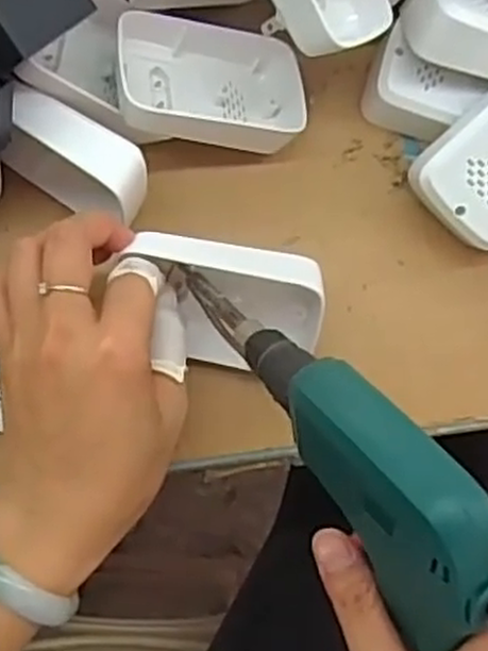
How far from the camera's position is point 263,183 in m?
0.418

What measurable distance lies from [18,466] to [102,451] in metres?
0.041

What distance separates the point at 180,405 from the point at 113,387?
0.049 m

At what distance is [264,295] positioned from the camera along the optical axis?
0.376m

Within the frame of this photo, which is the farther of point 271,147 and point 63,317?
point 271,147

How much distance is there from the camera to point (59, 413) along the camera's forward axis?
0.985ft

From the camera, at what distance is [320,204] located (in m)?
0.415

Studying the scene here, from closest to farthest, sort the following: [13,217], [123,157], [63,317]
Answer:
[63,317] < [123,157] < [13,217]

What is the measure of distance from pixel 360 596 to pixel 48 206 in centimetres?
24.0

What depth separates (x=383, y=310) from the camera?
1.340 ft

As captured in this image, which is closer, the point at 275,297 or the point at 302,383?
the point at 302,383

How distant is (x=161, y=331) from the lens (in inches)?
13.81

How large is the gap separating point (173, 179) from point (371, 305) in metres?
0.119

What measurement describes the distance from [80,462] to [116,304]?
6.3cm

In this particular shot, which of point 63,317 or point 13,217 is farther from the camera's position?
point 13,217

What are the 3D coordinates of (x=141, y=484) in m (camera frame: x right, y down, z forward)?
(-0.042, 0.064, 0.319)

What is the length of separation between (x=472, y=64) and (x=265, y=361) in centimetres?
18.7

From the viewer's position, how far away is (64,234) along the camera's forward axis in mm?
304

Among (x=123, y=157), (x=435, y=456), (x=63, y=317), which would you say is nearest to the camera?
(x=435, y=456)

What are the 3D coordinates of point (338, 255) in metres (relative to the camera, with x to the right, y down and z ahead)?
(0.047, -0.035, 0.407)

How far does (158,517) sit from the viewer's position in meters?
1.101

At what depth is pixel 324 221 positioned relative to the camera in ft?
1.354

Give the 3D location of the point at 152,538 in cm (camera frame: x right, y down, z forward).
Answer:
(-12.8, 29.7, 110.0)
